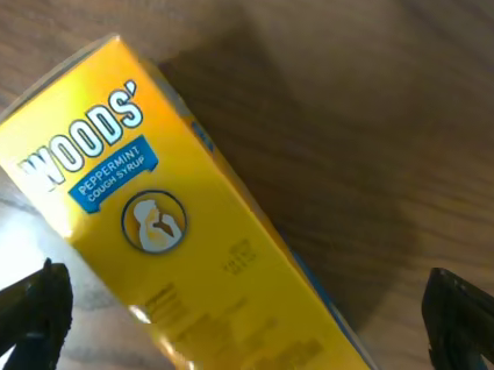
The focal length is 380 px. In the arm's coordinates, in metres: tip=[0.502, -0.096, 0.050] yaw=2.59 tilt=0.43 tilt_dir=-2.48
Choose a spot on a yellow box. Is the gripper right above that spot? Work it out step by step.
Yellow box: pixel (169, 230)
Where the gripper would land: (245, 297)
Offset right in the picture: about -0.019 m
Offset up in the picture: about 0.017 m
Picture right, in the arm's axes = (cos(yaw), sin(yaw)) = (cos(2.59), sin(2.59)) = (-0.852, 0.524)
Picture up, in the arm's axes = (-sin(yaw), cos(yaw)) = (-0.524, -0.852)
Move = offset right * picture right + offset up * picture up = -0.019 * (-0.852, 0.524) + 0.017 * (-0.524, -0.852) = (0.007, -0.024) m
Target = tip + move = (0.502, -0.096) + (0.007, -0.024) = (0.509, -0.120) m
Distance to move = sqrt(0.007^2 + (-0.024)^2) = 0.025 m
Lined up (within 0.02 m)? 0.025 >= 0.02, so no
